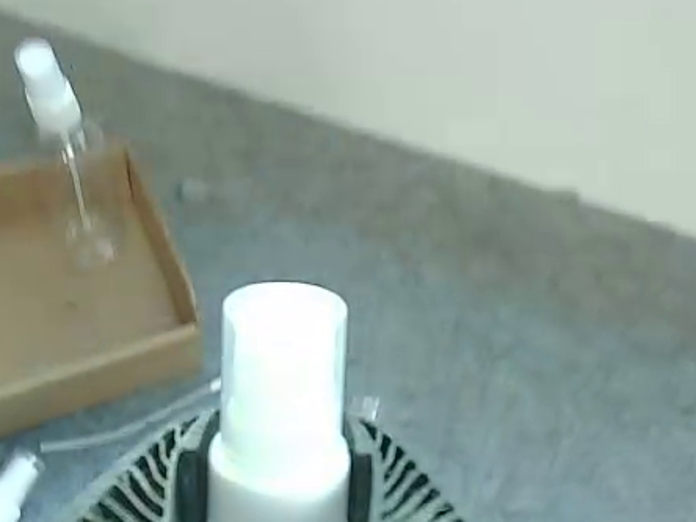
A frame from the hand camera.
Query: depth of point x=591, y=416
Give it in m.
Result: ~0.398 m
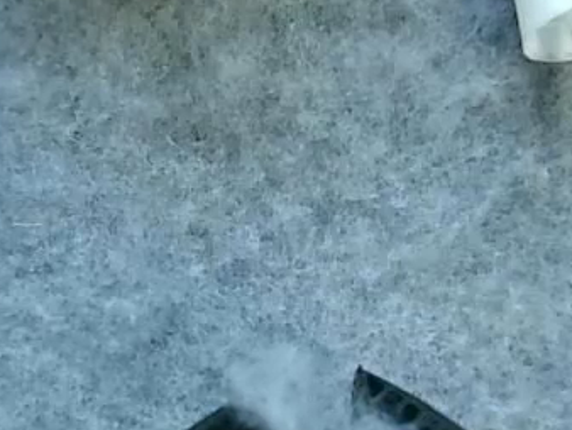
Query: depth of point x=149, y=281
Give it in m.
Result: ~0.139 m
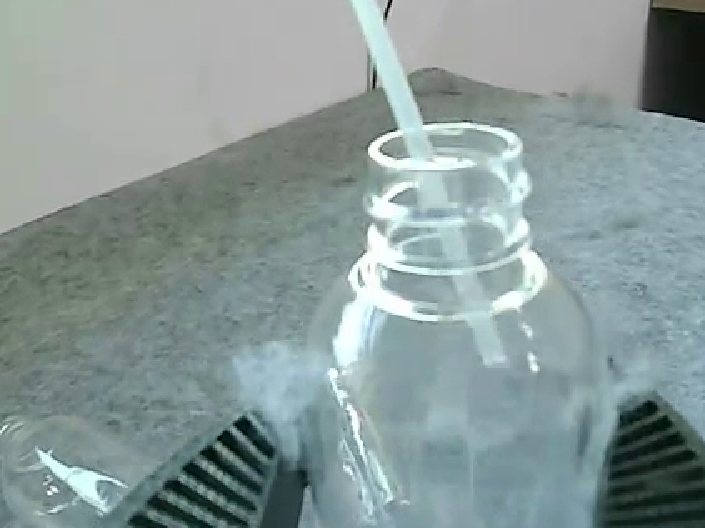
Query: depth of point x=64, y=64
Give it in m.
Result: ~0.489 m
